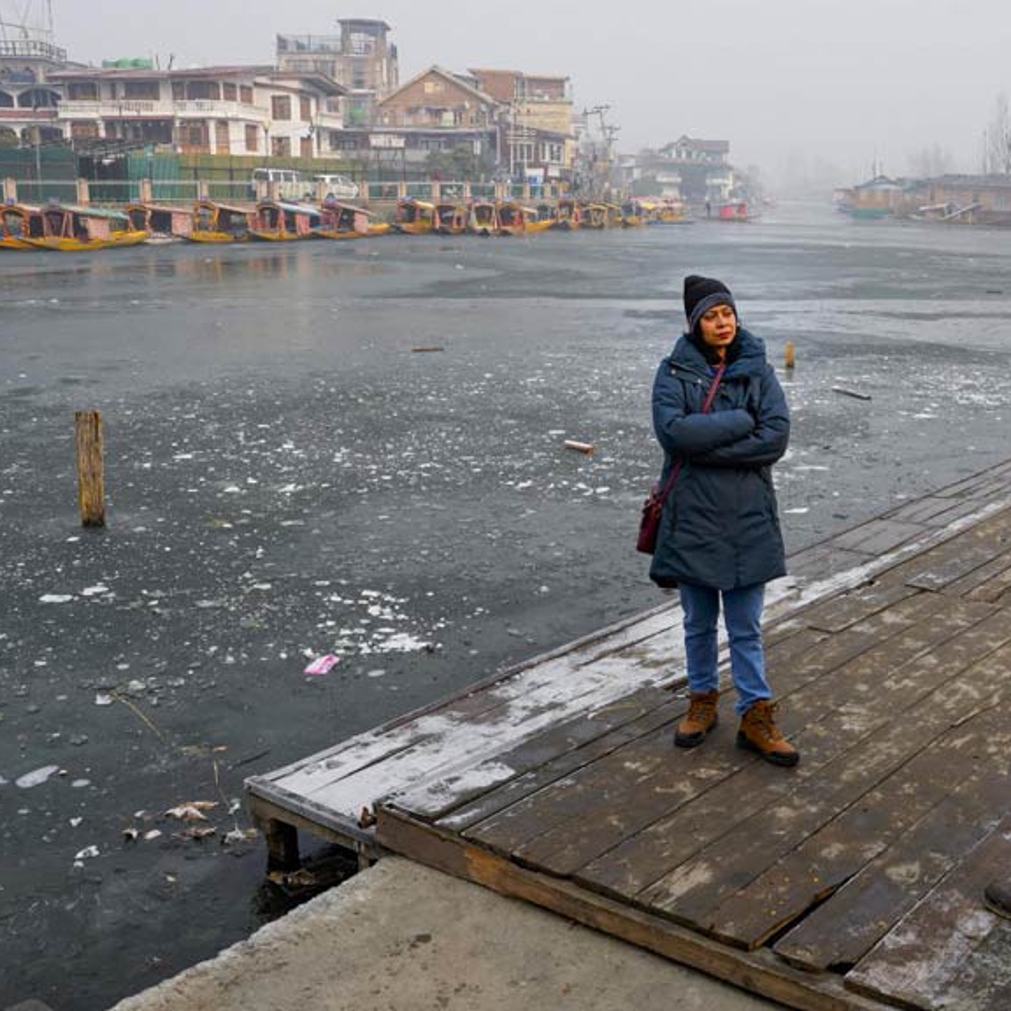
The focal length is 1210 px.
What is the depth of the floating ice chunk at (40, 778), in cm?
550.4
